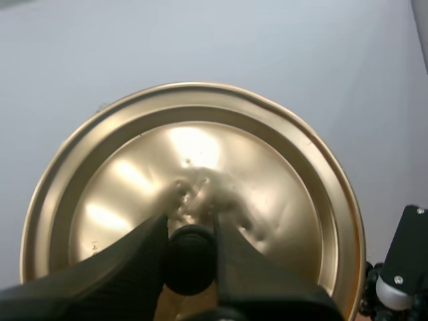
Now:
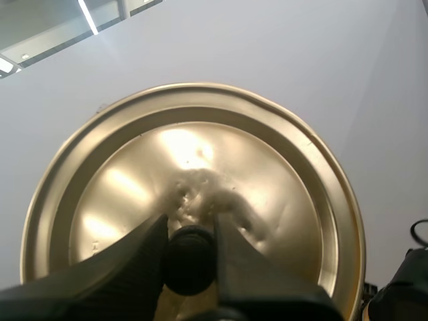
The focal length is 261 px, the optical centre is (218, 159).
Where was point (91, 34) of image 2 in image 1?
out of view
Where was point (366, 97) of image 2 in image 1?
[351, 96]
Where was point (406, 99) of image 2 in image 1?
[389, 103]
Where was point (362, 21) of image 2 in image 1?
[353, 19]
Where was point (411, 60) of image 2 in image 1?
[397, 65]
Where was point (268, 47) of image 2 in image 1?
[257, 31]
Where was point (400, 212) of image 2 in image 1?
[375, 215]
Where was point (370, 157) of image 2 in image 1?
[350, 157]
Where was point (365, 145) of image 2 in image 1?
[346, 144]
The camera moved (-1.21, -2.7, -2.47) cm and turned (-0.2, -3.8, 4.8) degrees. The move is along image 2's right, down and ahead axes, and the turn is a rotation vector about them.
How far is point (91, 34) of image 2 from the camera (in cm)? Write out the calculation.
In image 1: out of view, so can't triangulate
Estimated depth ≈ 41.1 cm
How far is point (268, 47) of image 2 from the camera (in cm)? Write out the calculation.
In image 1: (257, 31)
Lens distortion: small
With the camera's turn undone = (257, 31) rotated by (0.2, 3.8, -4.8) degrees = (264, 25)
Shift in y = 25 - 47 = -22 px
Pixels from centre = 25 - 159 = -134 px
Depth = (focal length × move down - pixels from centre × move ahead) / shift = (261 × (-2.7) - (-134) × (-2.47)) / (-22) = (-704.7 - 330.98) / (-22) = -1035.68 / (-22) = 47.1 cm
